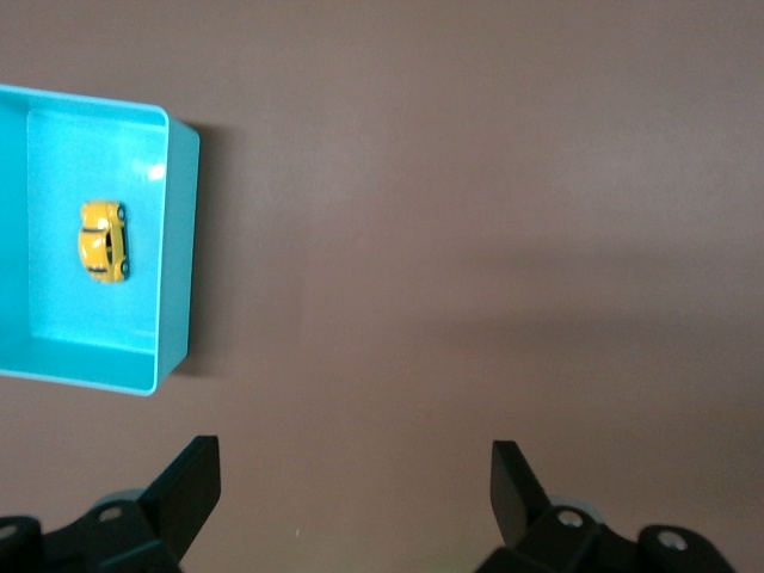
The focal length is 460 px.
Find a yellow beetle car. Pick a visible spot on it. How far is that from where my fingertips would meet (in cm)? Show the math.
Where the fingertips would meet: pixel (356, 466), depth ≈ 16.4 cm
Yellow beetle car: pixel (102, 233), depth ≈ 57.6 cm
Forward = object depth − fingertip depth = 57.6 − 16.4 = 41.2 cm
Right of the fingertips ≈ -34.5 cm
Down from the fingertips ≈ -13.5 cm
Total distance = √(forward² + right² + down²) = √(41.2² + (-34.5)² + (-13.5)²) = 55.4 cm
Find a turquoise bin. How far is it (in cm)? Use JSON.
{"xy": [73, 149], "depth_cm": 58.9}
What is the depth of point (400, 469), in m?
0.648
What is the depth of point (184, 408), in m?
0.641
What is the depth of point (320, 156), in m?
0.583
